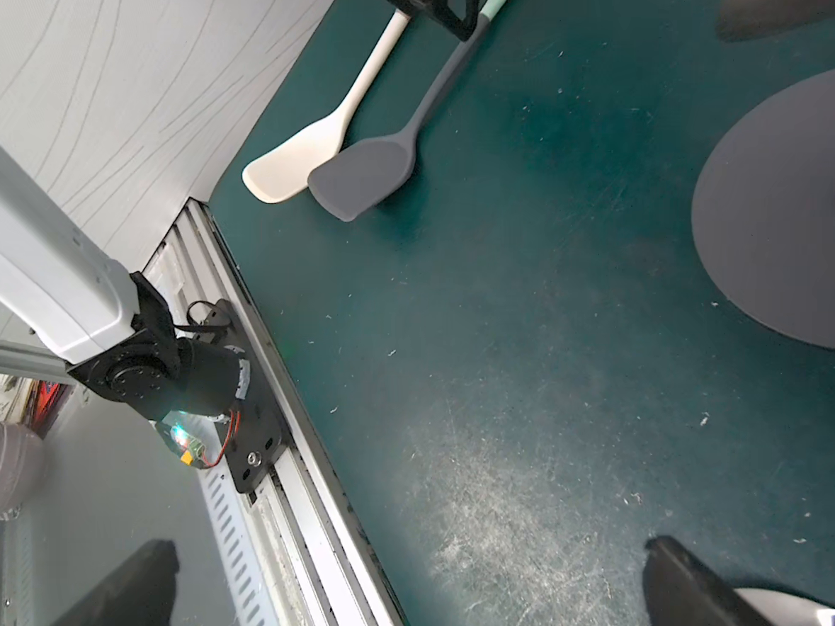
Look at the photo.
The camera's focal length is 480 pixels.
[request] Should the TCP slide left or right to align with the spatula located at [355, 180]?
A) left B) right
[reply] A
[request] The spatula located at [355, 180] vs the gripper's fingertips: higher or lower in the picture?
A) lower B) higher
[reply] B
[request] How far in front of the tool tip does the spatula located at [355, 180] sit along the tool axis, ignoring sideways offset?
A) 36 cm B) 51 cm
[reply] A
